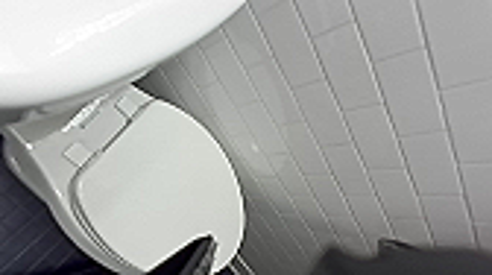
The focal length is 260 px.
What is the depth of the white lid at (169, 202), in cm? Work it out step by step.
Real span ≈ 33.0 cm
Endpoints: (119, 253), (221, 151)
Span in the image = √((221 − 119)² + (253 − 151)²) = 144 px
Depth = focal length × real span ÷ span in the image = 260 × 33.0 ÷ 144 = 59.6 cm
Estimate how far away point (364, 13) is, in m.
0.385
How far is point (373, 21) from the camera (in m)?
0.386
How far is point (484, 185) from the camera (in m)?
0.458
